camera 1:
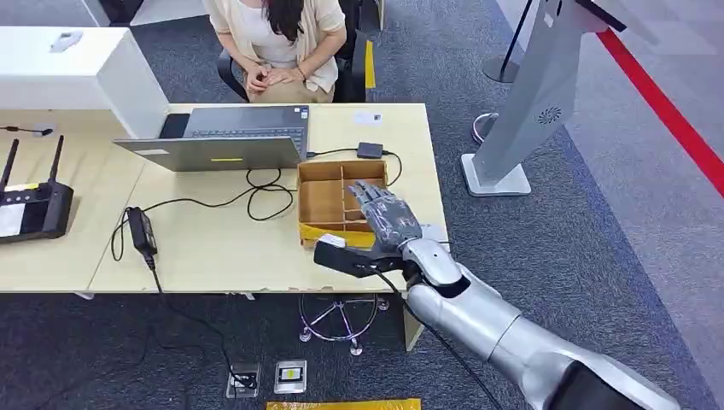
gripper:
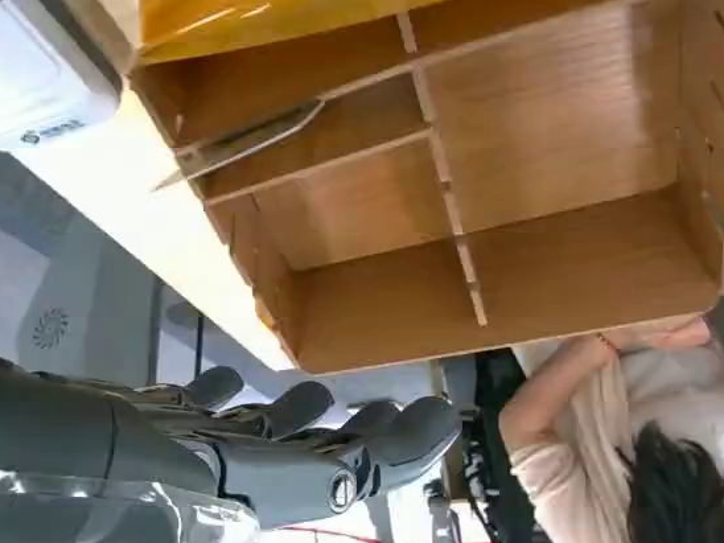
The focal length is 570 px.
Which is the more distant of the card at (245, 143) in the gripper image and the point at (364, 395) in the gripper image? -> the point at (364, 395) in the gripper image
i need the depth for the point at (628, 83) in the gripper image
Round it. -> 25 cm
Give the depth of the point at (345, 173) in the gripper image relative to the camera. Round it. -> 28 cm
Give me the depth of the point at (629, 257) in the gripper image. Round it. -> 28 cm
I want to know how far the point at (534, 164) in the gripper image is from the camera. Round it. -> 28 cm
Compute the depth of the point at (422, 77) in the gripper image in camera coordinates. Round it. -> 20 cm
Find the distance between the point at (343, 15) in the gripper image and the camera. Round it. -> 19 cm
